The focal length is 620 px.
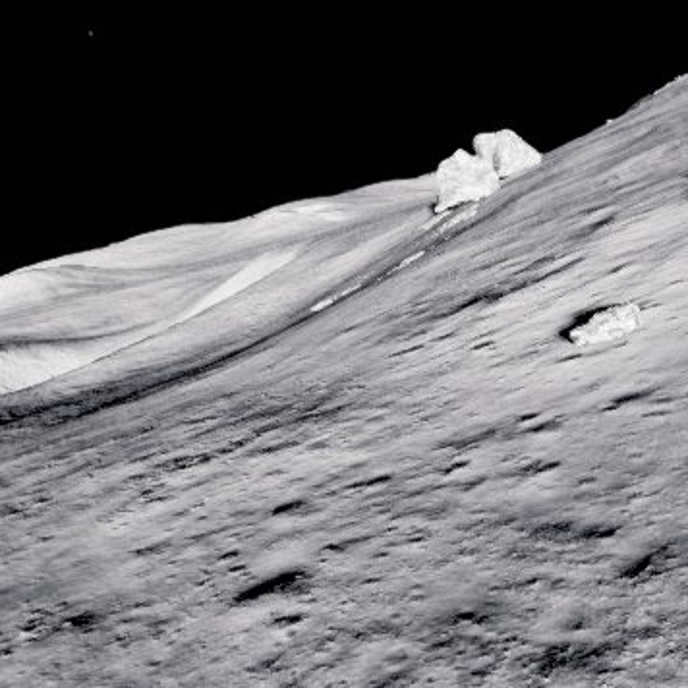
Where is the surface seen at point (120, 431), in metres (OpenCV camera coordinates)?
(-11.01, 4.21, 30.88)

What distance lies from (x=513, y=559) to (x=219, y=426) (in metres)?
16.0

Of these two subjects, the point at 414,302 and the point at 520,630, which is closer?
the point at 520,630

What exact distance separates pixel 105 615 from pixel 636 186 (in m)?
30.9

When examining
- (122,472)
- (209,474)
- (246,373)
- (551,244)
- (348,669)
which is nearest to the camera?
(348,669)

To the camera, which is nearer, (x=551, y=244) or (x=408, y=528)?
(x=408, y=528)

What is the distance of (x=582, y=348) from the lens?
17.2 metres

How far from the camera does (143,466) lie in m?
23.1

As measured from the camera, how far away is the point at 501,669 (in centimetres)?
857

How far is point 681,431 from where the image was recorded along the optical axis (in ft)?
39.4

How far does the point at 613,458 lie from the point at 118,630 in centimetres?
1032

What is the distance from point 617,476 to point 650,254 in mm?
12942

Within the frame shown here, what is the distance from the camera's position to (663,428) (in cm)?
1235

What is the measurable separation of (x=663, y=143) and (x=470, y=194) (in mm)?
24715

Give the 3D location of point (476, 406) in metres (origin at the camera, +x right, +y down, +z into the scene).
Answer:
(3.51, 1.60, 16.68)

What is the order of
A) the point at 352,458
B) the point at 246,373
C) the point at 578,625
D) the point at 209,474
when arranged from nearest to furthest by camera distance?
the point at 578,625, the point at 352,458, the point at 209,474, the point at 246,373

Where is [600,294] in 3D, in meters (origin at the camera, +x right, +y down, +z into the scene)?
(8.41, -1.69, 20.36)

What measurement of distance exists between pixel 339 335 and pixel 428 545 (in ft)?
63.3

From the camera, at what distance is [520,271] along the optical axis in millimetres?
26518

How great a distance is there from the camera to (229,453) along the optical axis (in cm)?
2100

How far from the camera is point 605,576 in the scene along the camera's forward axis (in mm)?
9416

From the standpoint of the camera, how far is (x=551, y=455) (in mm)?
13051

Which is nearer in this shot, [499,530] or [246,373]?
[499,530]
